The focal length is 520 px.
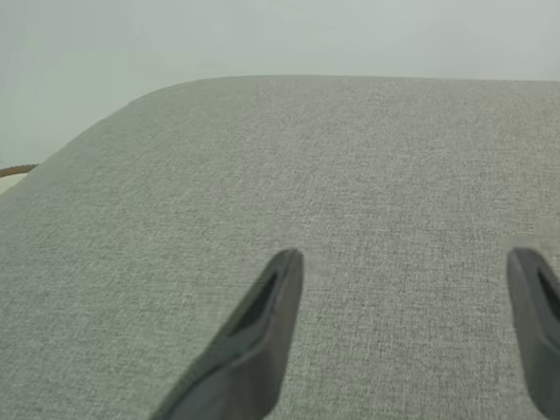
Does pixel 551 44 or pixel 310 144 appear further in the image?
pixel 551 44

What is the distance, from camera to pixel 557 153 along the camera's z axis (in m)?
0.262

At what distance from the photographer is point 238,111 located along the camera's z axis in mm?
381

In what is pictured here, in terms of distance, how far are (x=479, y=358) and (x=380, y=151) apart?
0.489ft

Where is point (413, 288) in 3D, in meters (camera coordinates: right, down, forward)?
(0.053, 0.032, 0.201)

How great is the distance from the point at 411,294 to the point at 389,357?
0.101 feet

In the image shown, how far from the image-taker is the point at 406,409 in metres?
0.162

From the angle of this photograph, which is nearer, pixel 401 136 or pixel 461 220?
pixel 461 220

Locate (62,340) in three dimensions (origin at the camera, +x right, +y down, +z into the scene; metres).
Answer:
(-0.084, 0.052, 0.219)

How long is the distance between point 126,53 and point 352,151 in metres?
0.455

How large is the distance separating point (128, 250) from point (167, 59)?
0.447 m

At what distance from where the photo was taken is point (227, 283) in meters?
0.225

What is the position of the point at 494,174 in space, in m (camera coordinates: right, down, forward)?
(0.110, -0.019, 0.253)

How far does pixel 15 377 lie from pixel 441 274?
168 millimetres

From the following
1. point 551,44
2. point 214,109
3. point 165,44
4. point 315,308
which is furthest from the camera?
point 165,44

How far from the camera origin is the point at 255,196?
0.275 meters

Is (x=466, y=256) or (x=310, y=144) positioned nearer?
(x=466, y=256)

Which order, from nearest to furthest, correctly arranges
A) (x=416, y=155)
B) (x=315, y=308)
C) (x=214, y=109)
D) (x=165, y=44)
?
(x=315, y=308) → (x=416, y=155) → (x=214, y=109) → (x=165, y=44)

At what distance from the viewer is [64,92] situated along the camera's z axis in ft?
2.354

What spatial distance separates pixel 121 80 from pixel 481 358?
61.4cm

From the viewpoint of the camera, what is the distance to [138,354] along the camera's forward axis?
8.08 inches

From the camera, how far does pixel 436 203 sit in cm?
24.1

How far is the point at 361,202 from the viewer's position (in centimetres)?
25.3
